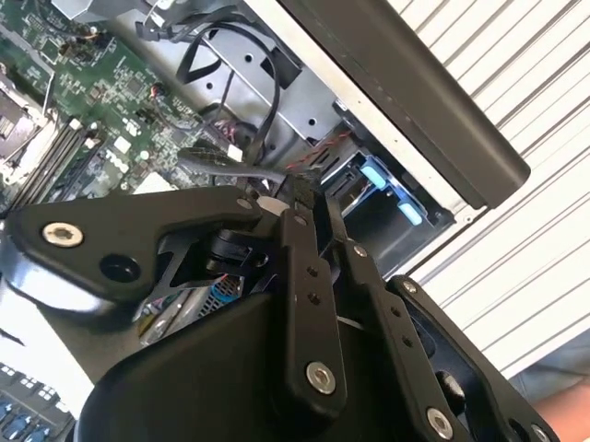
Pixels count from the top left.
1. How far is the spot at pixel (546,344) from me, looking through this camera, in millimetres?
Depth: 422 millimetres.
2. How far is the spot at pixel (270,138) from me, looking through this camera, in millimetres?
Depth: 351 millimetres.
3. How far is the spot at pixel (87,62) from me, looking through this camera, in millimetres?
Depth: 328 millimetres.
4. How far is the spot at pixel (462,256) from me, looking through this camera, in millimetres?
Depth: 393 millimetres.
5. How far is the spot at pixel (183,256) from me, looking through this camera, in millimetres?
Depth: 101 millimetres.
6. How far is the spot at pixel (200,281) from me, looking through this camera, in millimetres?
Depth: 113 millimetres.
